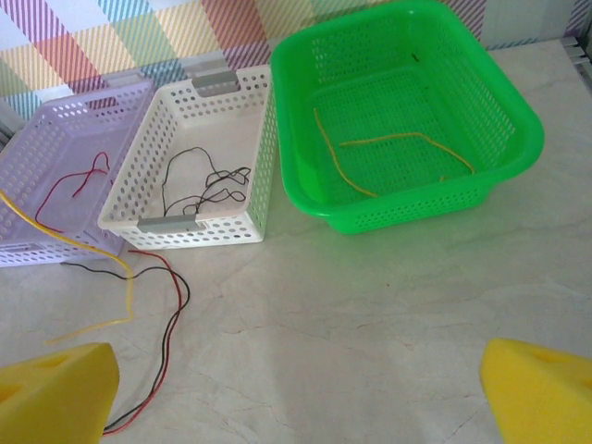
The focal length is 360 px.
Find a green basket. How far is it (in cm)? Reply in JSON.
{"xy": [395, 68], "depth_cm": 60.3}
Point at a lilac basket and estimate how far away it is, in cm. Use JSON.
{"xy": [70, 129], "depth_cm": 73.9}
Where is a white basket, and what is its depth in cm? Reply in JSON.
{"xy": [231, 125], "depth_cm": 63.6}
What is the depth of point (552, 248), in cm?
38.2
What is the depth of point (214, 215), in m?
0.416
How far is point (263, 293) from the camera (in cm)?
43.8
